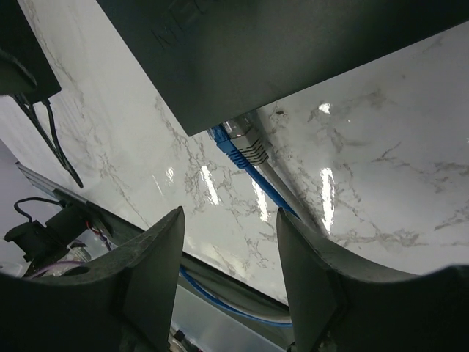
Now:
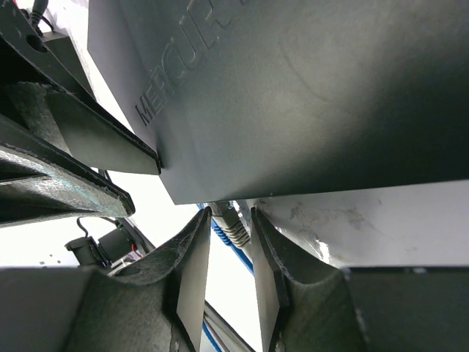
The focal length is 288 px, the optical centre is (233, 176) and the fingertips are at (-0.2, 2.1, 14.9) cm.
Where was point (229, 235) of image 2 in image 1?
[250, 154]
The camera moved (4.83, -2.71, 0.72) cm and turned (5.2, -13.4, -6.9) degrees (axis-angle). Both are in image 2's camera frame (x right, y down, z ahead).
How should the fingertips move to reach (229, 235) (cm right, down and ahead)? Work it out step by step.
Match in image 1: (250, 154)
Lens distortion: small
With the camera's turn undone = (250, 154) rotated by (-5.2, 13.4, 6.9) degrees = (321, 186)
Shift in x = 321 − 229 = 92 px
Pixels from centre = 321 − 233 = 88 px
Depth = (focal length × move right − pixels from centre × move ahead) / shift = (288 × 4.83 − 88 × 0.72) / 92 = (1391.04 − 63.36) / 92 = 1327.68 / 92 = 14.4 cm
Right of the camera = (x − centre x) × depth / focal length = (229 − 233) × 14.4 / 288 = -0.2 cm
Down from the camera = (y − centre y) × depth / focal length = (235 − 176) × 14.4 / 288 = 3.0 cm
From the fingertips = (right, down, depth) − fingertips = (-0.2, 3.0, 14.4) − (-0.2, 2.1, 14.9) = (0.0, 0.9, -0.5) cm
Would closing now pinch that exact spot? yes
